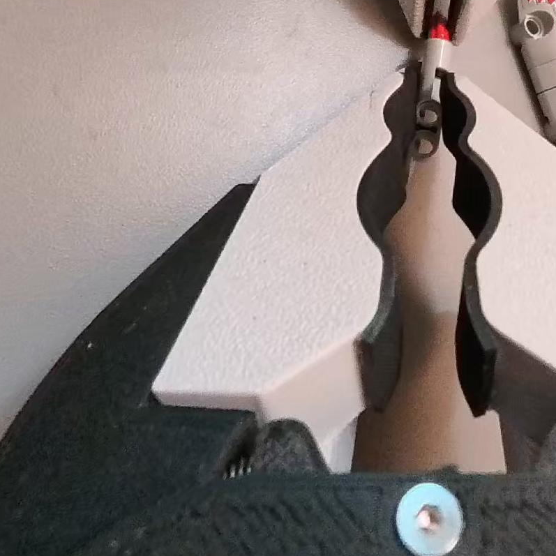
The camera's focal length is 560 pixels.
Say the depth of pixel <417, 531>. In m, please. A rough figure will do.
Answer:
I'd say 0.06 m.
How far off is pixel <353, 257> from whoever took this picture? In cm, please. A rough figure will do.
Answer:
I'd estimate 8 cm.
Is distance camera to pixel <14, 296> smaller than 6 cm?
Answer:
no
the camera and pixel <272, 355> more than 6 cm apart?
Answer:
yes
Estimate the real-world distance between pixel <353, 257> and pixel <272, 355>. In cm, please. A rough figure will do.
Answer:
Straight line: 2 cm.
